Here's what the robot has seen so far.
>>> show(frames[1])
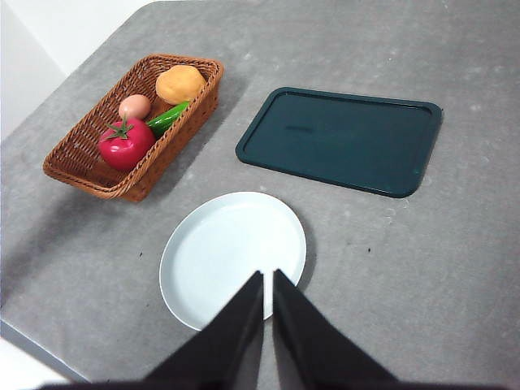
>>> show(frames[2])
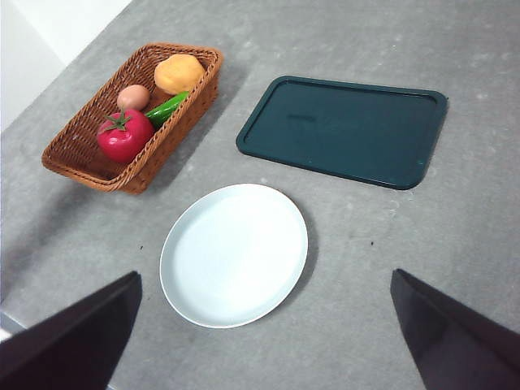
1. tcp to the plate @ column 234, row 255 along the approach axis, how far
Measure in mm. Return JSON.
{"answer_mm": 286}
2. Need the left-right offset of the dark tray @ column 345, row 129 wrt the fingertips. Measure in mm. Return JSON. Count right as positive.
{"right_mm": 110}
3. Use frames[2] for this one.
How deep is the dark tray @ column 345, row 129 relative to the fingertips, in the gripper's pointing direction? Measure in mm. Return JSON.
{"answer_mm": 404}
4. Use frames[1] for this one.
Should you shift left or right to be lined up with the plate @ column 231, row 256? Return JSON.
{"answer": "left"}
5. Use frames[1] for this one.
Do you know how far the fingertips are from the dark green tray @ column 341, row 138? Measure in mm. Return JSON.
{"answer_mm": 429}
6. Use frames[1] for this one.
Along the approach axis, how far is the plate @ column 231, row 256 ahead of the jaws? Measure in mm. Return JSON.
{"answer_mm": 294}
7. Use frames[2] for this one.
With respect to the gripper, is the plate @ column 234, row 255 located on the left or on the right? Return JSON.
{"answer": "left"}
